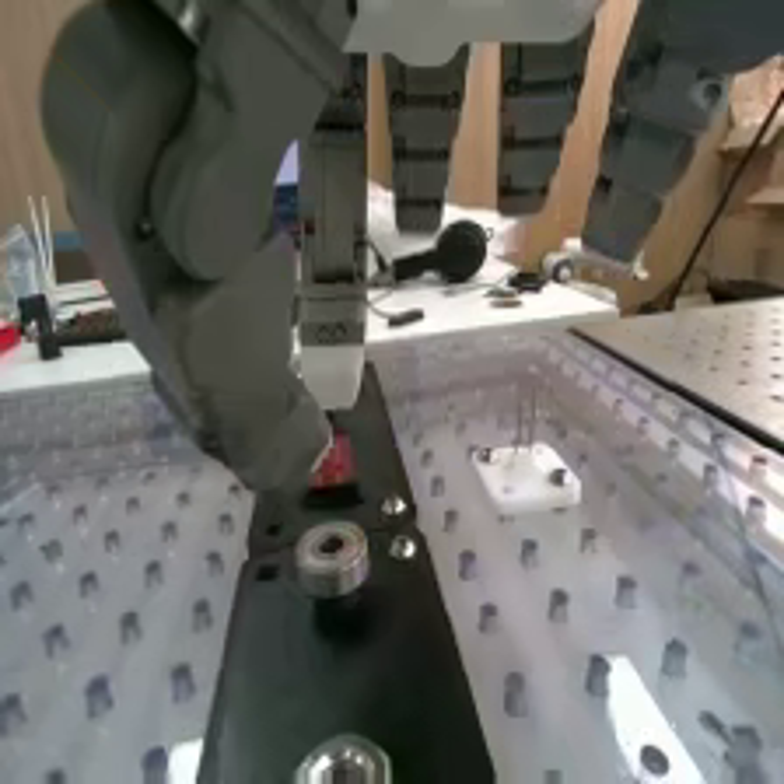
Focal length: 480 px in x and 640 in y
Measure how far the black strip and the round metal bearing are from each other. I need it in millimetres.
distance from the black strip to the round metal bearing is roughly 34 mm

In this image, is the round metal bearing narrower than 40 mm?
Yes.

